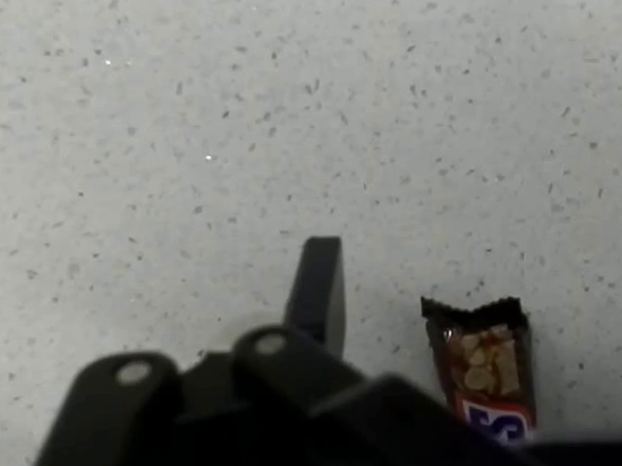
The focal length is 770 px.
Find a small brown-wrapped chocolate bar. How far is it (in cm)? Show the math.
Location: (480, 339)
Edge pixels: (438, 372), (530, 365)
Apparent size = sqrt((530 - 438)^2 + (372 - 365)^2) = 92 px
True size: about 3.0 cm
Distance = focal length * true size / apparent size = 770 * 3.0 / 92 = 25.1 cm
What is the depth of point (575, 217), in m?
0.26
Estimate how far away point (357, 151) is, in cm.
26.3
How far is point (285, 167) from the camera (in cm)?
26.4
